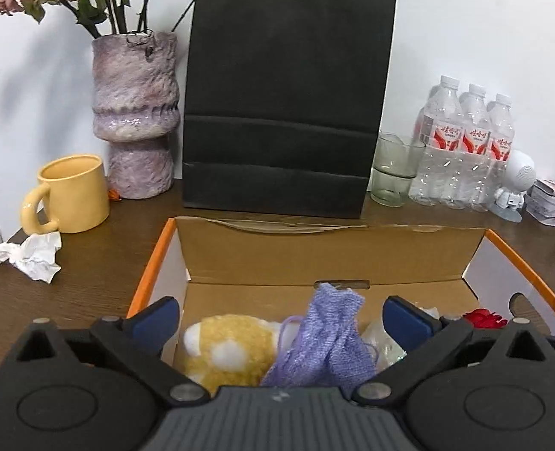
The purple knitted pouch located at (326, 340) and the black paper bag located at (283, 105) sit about 12 inches from each other.
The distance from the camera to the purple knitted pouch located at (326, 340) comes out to 6 inches.
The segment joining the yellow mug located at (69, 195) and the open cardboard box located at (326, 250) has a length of 12 inches.
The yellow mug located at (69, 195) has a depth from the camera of 13 inches.
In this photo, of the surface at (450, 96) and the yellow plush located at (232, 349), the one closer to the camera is the yellow plush located at (232, 349).
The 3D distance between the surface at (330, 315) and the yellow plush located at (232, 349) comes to 2 inches.
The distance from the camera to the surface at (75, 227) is 14 inches.
